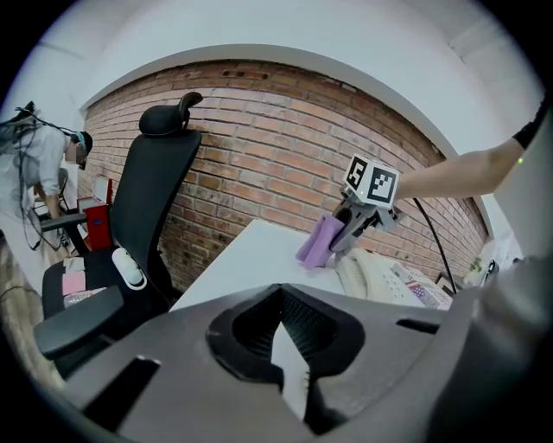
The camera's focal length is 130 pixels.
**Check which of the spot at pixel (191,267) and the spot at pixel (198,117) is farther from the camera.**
The spot at pixel (191,267)

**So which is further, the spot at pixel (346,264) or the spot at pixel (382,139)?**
The spot at pixel (382,139)

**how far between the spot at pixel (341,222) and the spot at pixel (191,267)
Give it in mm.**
789 mm

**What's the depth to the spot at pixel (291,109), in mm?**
436 mm

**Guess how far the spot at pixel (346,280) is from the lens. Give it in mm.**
248 mm

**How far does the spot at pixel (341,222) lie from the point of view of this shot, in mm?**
256 mm

